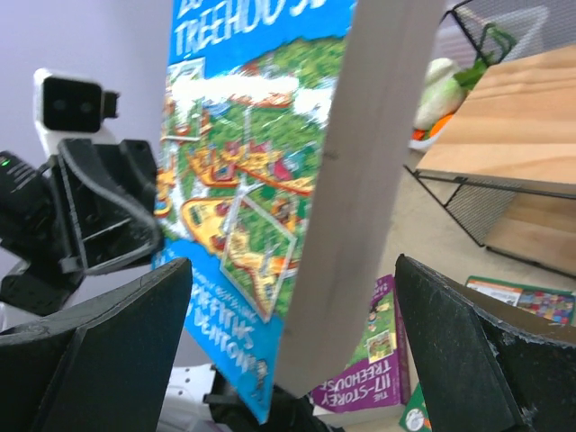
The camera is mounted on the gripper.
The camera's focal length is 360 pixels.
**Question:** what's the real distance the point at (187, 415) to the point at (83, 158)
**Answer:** ~39.8 cm

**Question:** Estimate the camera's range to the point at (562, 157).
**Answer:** 25.8 cm from the camera.

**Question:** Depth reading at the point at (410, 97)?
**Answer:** It's roughly 14.0 cm from the lens.

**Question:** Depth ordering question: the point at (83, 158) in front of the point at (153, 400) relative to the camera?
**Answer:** no

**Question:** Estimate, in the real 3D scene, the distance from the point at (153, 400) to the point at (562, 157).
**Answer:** Best guess: 30.1 cm.

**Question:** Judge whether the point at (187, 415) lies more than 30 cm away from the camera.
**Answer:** yes

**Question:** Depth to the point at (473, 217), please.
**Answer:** Maybe 48.8 cm.

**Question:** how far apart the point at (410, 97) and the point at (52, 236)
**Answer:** That's roughly 32.1 cm.

